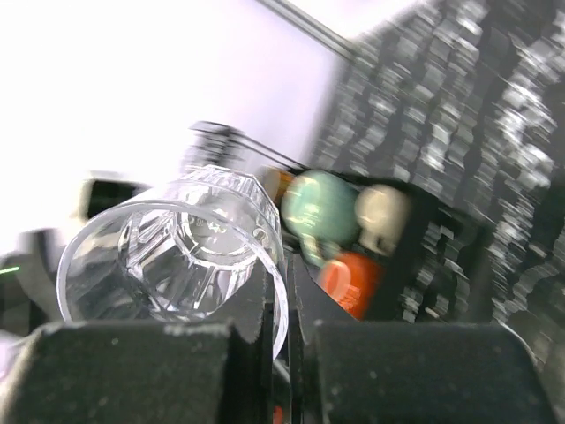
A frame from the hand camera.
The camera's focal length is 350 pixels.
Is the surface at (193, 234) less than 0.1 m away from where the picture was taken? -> no
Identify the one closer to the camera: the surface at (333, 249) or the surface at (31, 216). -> surface at (333, 249)
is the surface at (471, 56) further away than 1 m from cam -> no
